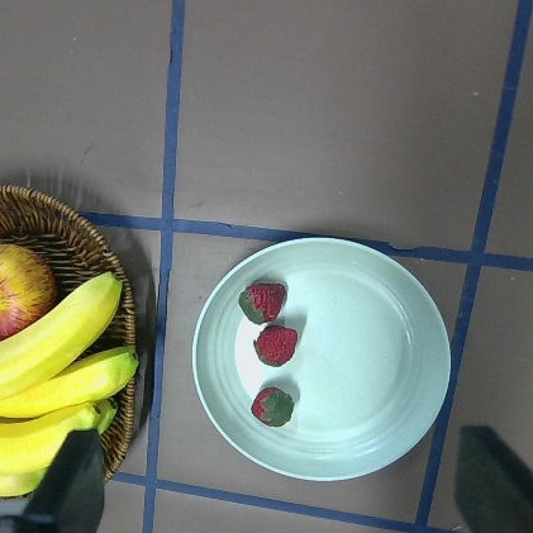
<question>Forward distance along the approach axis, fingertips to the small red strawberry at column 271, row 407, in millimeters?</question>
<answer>286</answer>
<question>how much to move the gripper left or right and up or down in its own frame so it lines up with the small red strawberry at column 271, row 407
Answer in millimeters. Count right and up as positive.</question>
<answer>(10, -108)</answer>
